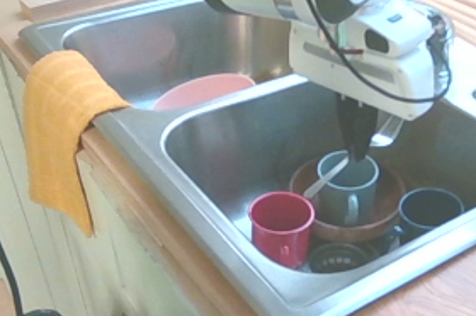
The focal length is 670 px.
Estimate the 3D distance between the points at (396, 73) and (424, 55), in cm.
3.8
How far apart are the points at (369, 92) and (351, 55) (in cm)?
5.0
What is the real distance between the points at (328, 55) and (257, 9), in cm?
16.2
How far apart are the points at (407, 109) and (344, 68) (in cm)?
9.7
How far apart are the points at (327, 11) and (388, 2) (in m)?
0.128
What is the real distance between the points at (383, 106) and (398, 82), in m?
0.046
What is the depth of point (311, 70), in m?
0.833
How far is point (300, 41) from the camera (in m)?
0.823
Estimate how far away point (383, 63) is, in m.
0.723
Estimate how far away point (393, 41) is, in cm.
69.7
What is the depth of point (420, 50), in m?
0.729
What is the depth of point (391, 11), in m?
0.729
